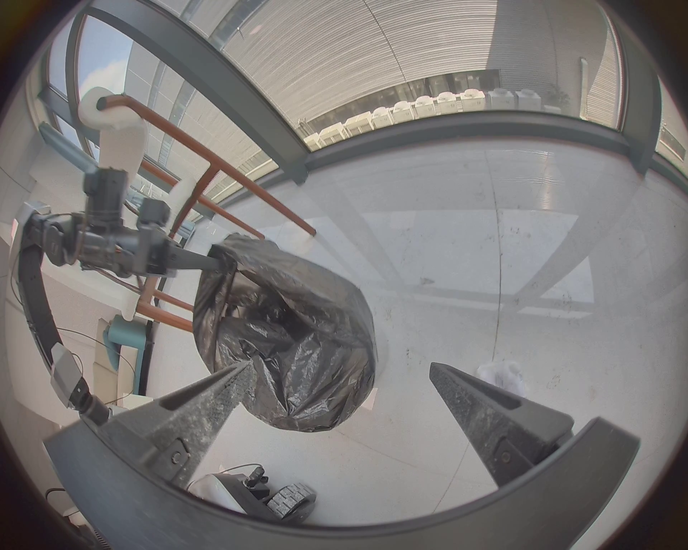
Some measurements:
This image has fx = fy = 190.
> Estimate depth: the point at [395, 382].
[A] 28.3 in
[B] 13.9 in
[B] 13.9 in
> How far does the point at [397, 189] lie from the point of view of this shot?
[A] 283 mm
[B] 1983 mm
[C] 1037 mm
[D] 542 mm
[D] 542 mm
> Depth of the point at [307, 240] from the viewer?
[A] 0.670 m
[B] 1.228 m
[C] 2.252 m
[A] 0.670 m
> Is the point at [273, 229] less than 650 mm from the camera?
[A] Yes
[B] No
[B] No
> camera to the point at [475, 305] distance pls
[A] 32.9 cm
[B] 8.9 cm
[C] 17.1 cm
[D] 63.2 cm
[A] 32.9 cm
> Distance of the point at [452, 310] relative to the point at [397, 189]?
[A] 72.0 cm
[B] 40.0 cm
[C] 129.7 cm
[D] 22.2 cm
[B] 40.0 cm
